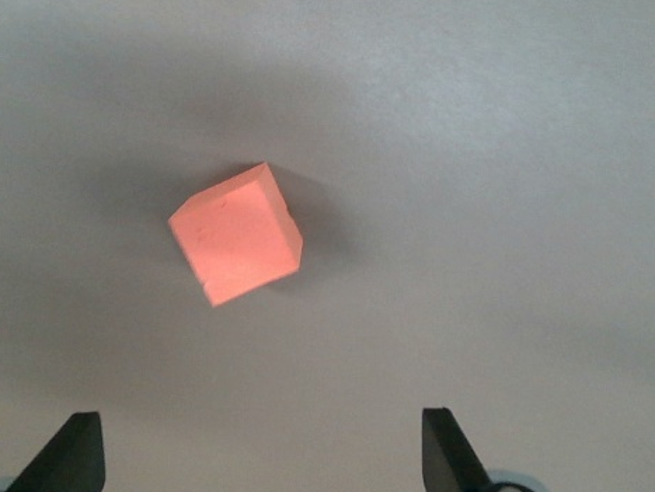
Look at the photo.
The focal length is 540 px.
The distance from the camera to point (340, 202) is 379 millimeters.
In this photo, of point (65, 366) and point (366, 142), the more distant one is point (65, 366).
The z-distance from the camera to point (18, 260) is 400 millimeters.
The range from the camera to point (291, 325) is 409 millimeters.
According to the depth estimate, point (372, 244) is 388 millimeters from the camera.
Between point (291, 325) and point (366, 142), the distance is 147 millimeters.
